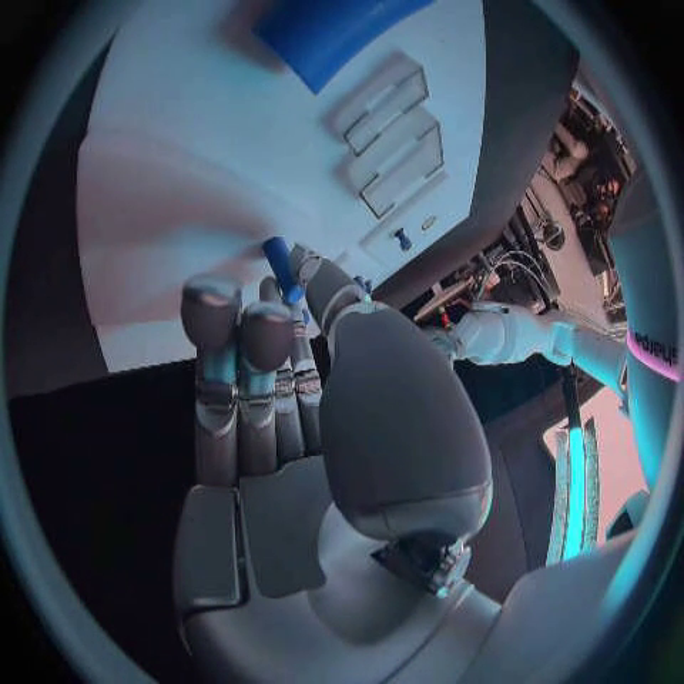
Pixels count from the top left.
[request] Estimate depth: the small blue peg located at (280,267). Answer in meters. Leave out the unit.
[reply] 0.120
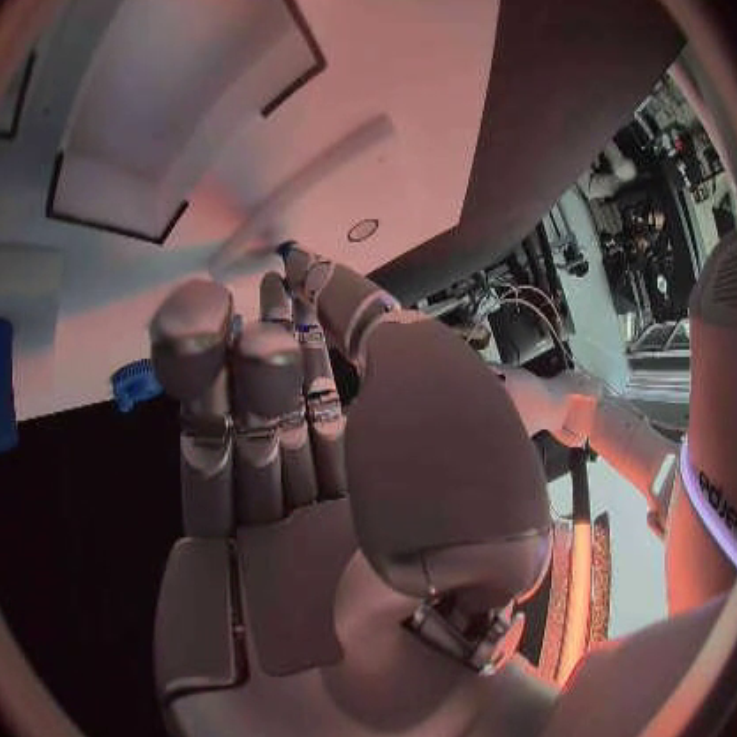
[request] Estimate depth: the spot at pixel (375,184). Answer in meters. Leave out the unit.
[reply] 0.110
